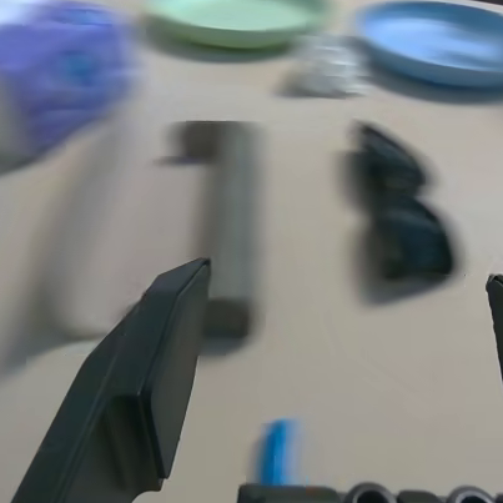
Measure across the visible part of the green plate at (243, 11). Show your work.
Actual size ≈ 18.5 cm
Edges: (147, 11), (327, 11)
Size in pixels = 327 − 147 = 180 px
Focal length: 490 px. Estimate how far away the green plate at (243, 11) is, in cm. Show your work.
Distance = focal length × actual size / size in pixels = 490 × 18.5 / 180 = 50.4 cm
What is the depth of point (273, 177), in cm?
33.1
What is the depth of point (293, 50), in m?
0.49
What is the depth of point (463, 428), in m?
0.21
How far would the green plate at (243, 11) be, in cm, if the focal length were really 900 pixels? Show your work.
Distance = focal length × actual size / size in pixels = 900 × 18.5 / 180 = 92.5 cm
